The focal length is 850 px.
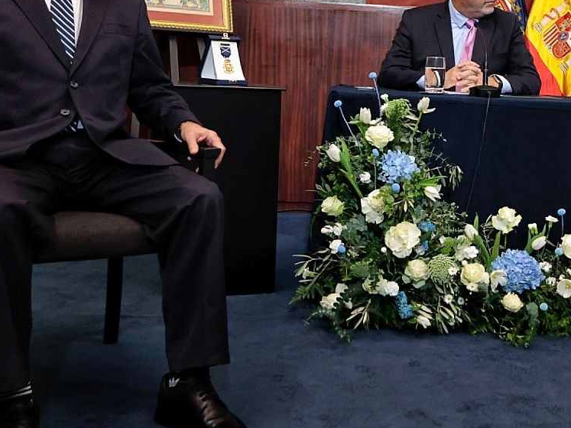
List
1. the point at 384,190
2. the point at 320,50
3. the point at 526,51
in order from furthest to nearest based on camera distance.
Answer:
the point at 320,50, the point at 526,51, the point at 384,190

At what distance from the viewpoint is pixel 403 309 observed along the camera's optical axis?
255 cm

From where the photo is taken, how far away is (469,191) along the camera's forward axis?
107 inches

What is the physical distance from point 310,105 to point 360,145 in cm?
207

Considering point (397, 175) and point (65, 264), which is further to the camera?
point (65, 264)

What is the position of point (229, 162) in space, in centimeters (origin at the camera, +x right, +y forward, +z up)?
(-19, 303, 18)

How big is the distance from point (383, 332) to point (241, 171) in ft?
2.64

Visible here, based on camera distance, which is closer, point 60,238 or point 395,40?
point 60,238

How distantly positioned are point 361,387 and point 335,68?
2.78 m

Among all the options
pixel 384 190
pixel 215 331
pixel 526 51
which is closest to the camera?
pixel 215 331

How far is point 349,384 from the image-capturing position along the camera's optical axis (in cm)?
220

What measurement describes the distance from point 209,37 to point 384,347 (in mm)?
1977

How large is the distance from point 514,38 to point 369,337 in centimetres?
160

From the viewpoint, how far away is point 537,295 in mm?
2595

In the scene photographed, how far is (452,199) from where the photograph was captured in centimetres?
274

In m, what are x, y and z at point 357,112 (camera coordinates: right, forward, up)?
(0.24, 2.76, 0.33)

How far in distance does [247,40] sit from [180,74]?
414 mm

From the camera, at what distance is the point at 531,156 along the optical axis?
8.81 feet

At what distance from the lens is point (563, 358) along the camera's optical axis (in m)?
2.39

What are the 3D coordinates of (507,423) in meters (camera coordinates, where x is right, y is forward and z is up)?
(0.51, 1.94, -0.48)

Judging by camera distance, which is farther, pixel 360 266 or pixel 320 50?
pixel 320 50

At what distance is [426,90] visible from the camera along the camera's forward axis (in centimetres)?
278

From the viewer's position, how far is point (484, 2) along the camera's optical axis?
332 centimetres
